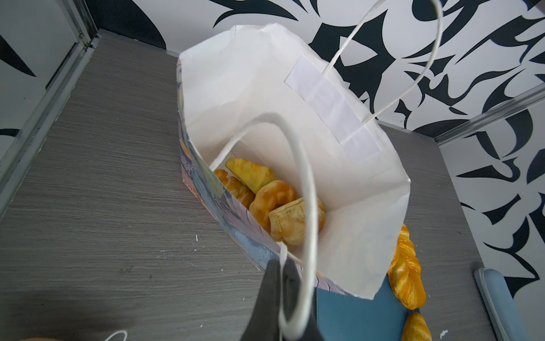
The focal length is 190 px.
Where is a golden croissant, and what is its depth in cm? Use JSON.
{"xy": [256, 175], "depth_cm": 32.3}
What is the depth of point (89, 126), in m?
0.34
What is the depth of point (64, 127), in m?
0.32
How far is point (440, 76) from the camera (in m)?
0.54
